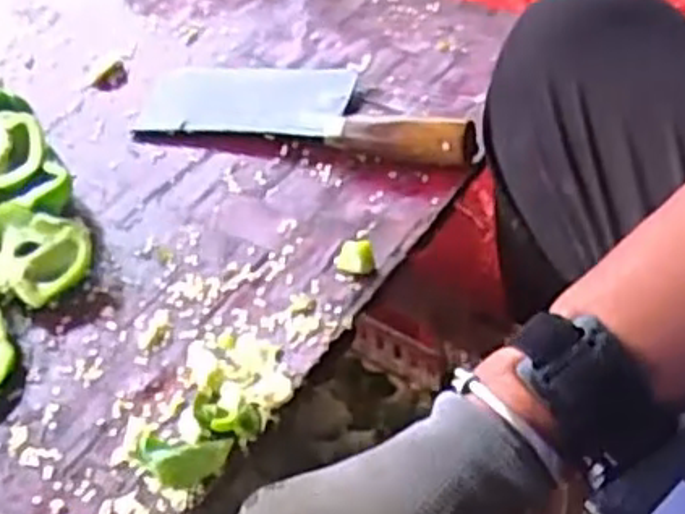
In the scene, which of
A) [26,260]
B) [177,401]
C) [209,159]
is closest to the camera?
[177,401]

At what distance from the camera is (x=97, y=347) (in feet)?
1.829

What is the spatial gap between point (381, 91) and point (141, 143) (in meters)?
0.170

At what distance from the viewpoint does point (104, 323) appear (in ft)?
1.859

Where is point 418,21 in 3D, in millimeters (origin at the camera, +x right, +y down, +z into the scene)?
(60, -182, 733)

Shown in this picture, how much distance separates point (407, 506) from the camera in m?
0.314

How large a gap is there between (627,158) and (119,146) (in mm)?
361

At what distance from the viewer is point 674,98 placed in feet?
1.522

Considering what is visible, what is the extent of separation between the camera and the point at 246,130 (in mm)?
664

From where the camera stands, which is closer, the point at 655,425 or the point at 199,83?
the point at 655,425

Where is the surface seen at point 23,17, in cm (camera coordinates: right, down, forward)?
(-25.3, -19.2, 80.5)

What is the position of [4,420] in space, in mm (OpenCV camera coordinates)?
(-182, 90, 532)

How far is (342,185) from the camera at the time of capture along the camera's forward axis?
2.014 feet

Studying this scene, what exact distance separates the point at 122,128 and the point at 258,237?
0.539 feet

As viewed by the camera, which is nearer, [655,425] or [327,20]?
[655,425]

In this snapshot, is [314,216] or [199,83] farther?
[199,83]

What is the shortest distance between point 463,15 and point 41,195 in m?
0.340

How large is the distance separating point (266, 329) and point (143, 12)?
0.359m

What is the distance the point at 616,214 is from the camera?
0.486m

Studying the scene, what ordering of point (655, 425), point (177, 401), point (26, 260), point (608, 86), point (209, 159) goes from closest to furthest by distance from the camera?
point (655, 425)
point (608, 86)
point (177, 401)
point (26, 260)
point (209, 159)

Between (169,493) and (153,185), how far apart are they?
0.763 feet

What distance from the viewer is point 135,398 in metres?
0.528

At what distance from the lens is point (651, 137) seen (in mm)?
472
